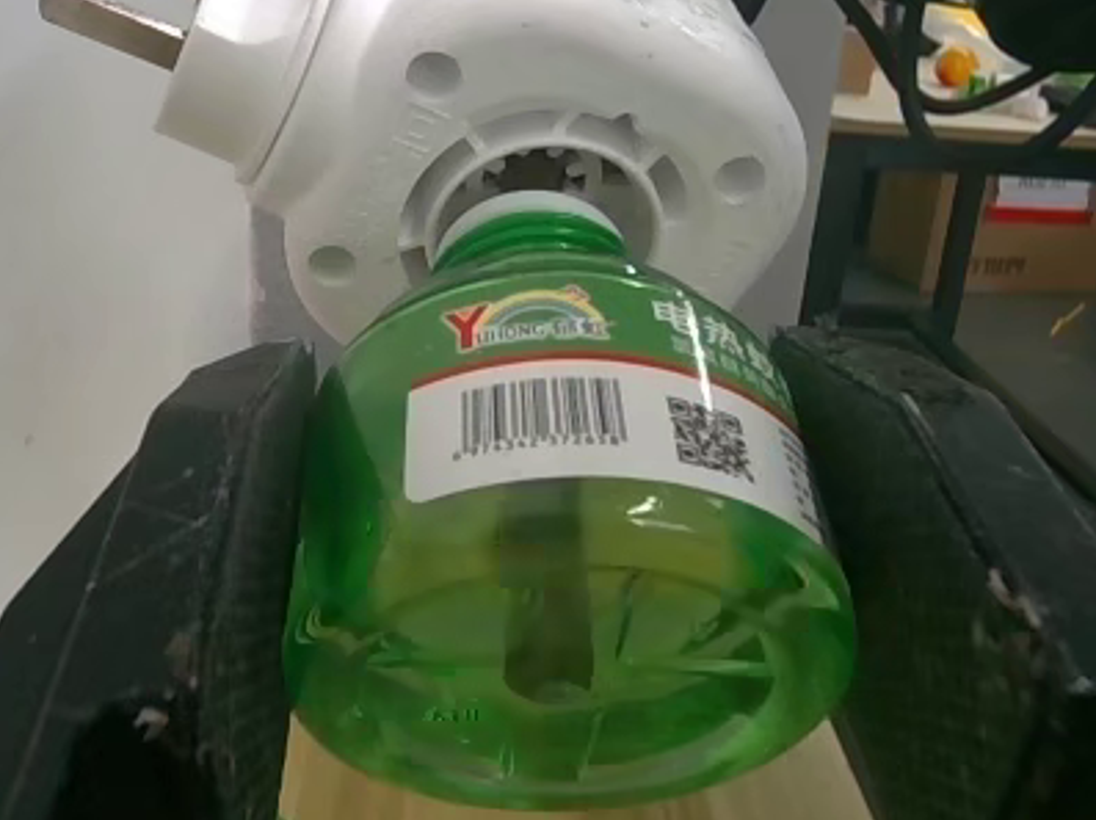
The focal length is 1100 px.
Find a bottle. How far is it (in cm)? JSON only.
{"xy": [520, 479], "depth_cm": 6.7}
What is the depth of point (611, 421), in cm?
6.9
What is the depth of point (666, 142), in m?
0.120
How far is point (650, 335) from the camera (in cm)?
7.6
